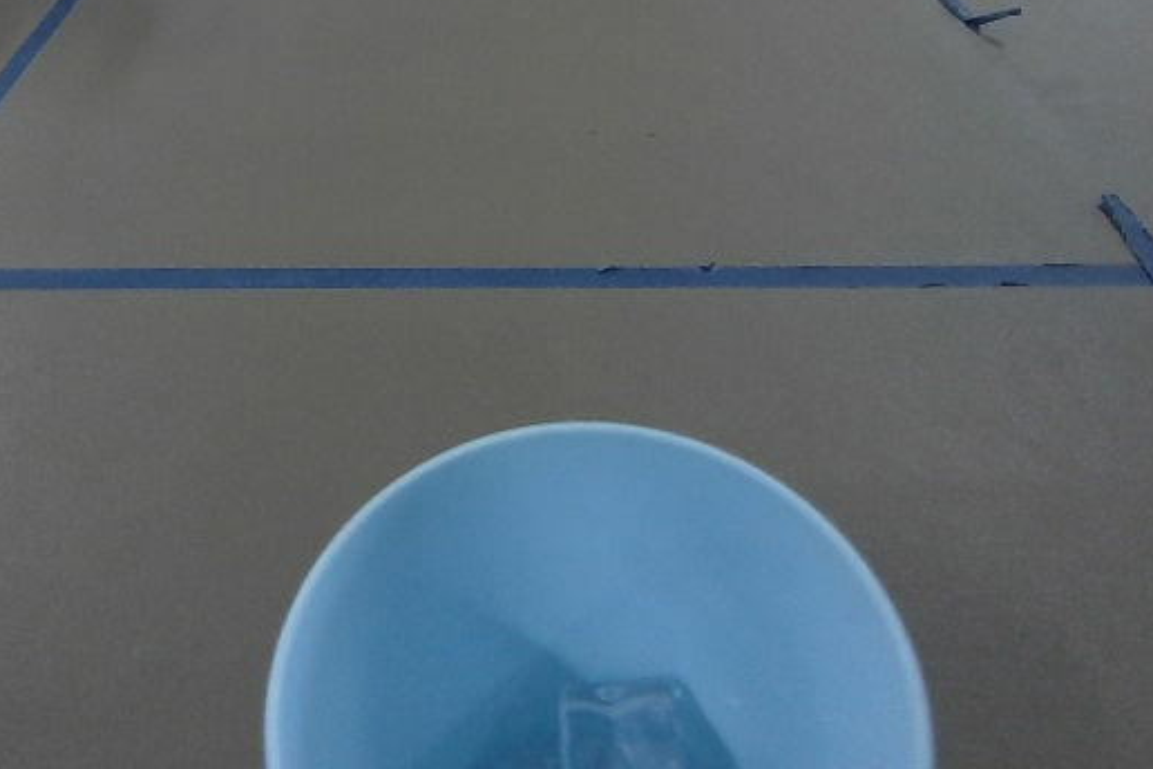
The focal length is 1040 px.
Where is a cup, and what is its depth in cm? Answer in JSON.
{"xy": [591, 613], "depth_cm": 17.2}
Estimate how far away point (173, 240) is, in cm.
34.1
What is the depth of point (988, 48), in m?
0.428
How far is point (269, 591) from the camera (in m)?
0.235
